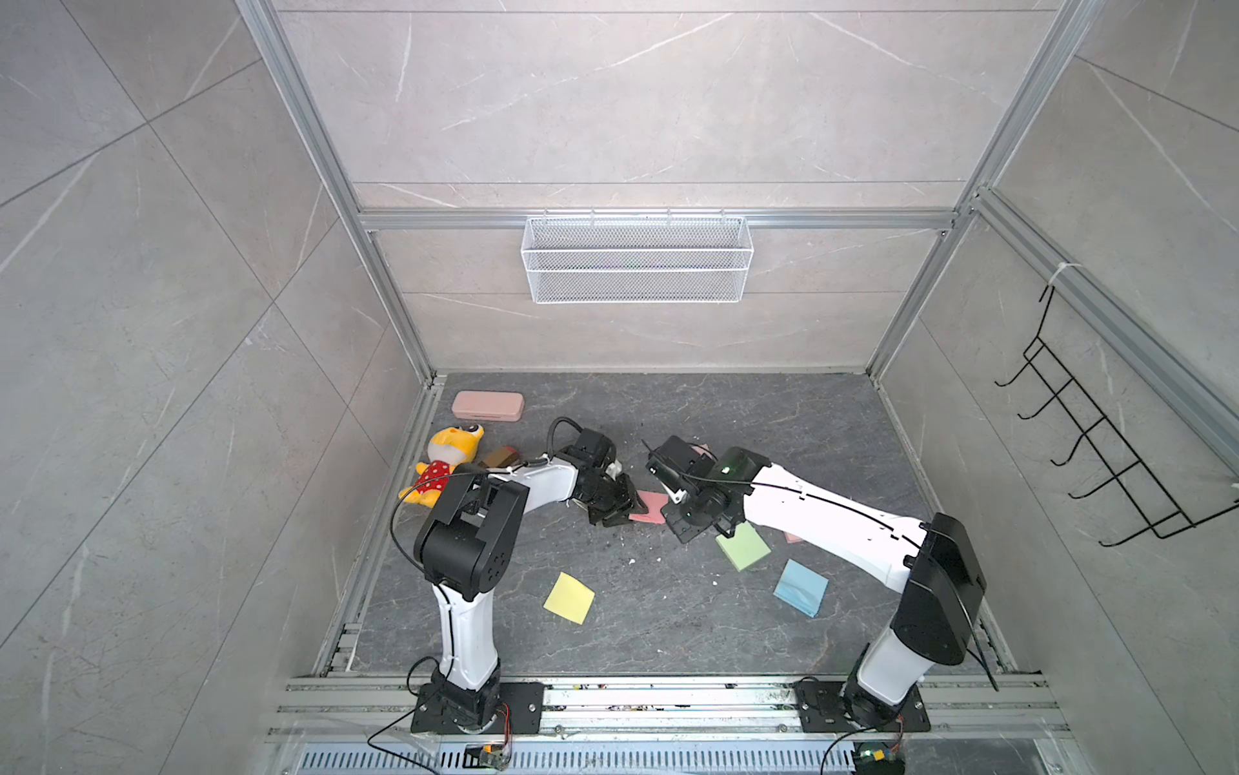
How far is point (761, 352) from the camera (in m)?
1.243
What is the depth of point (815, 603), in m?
0.841
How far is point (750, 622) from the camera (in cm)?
84.1
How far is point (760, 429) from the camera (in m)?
1.123
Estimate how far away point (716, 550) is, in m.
0.924
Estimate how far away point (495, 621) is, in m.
0.841
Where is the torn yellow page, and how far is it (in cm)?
(569, 598), 86.7 cm
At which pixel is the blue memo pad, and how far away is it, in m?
(805, 589), 0.866 m
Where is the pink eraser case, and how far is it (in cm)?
(504, 406), 112.6 cm
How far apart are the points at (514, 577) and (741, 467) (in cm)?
53.3
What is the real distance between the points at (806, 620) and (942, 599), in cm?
46.7
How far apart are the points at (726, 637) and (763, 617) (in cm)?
8.0
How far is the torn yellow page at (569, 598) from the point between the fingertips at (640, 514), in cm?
21.0
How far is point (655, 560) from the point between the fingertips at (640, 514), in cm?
9.7
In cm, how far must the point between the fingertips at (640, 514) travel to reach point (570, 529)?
14.5
